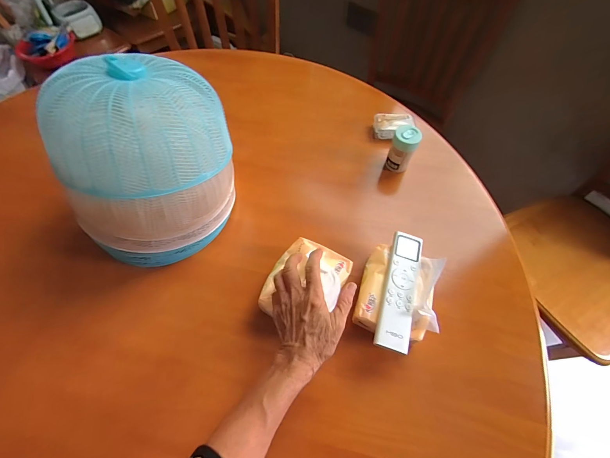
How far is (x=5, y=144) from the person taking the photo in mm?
643

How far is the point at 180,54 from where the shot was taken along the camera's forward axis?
0.745 metres

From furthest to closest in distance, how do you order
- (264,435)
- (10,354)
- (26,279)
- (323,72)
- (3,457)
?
(323,72), (26,279), (10,354), (3,457), (264,435)

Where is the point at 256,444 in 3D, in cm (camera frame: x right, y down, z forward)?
(-4.5, 20.3, 27.7)

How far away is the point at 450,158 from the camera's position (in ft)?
1.939

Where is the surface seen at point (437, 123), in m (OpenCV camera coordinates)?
(0.504, -0.399, 1.121)

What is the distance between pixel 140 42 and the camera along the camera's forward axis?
1.396 metres

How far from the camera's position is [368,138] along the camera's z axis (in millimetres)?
643

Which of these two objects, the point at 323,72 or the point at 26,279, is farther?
the point at 323,72

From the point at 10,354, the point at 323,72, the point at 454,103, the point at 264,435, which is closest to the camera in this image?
the point at 264,435

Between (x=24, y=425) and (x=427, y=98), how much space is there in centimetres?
130.0

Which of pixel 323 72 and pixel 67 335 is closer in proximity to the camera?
pixel 67 335

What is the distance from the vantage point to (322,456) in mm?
375

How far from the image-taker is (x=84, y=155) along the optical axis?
0.326m

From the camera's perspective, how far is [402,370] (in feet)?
1.358

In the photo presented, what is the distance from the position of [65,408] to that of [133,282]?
0.584 ft

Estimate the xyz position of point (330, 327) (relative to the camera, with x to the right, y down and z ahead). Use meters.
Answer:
(0.030, 0.116, 0.345)

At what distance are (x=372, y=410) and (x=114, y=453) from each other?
33.3 centimetres

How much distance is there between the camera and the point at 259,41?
100.3 centimetres

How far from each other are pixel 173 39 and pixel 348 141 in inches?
33.64

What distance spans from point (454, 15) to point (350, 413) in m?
1.087

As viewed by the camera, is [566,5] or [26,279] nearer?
[26,279]

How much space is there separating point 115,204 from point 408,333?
1.346 feet
